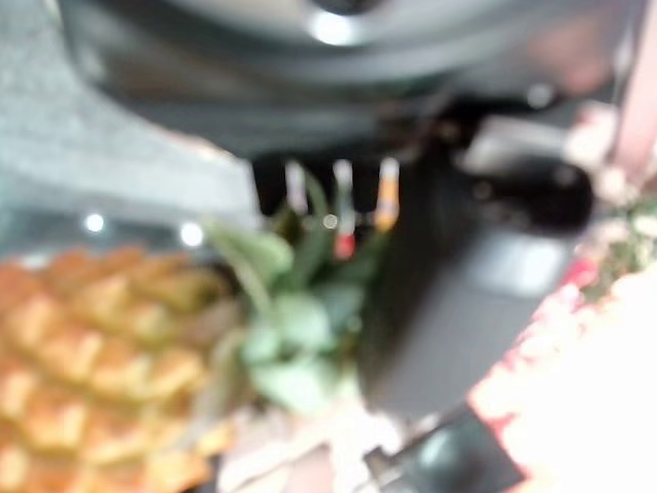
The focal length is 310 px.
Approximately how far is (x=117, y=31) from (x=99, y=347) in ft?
0.226

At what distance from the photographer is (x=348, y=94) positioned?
0.180ft

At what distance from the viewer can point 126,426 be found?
0.239 ft

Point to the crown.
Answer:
(291,328)

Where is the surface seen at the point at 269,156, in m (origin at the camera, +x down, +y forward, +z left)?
(-0.022, 0.079, 0.015)

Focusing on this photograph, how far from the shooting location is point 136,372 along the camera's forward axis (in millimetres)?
76

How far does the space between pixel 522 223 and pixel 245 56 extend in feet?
0.161

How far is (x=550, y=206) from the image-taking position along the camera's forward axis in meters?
0.050

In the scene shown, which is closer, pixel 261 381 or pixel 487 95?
pixel 487 95

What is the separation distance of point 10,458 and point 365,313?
0.260ft

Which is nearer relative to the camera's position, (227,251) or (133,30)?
(133,30)

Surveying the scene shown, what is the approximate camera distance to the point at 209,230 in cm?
7.4

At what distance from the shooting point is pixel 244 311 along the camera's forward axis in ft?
0.276

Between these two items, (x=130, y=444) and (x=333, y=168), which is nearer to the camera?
(x=130, y=444)

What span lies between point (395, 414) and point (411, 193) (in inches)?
2.27

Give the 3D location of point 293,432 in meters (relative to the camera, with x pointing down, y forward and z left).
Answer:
(0.053, 0.088, 0.010)

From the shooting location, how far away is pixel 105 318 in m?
0.083

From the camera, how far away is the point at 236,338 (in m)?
0.081
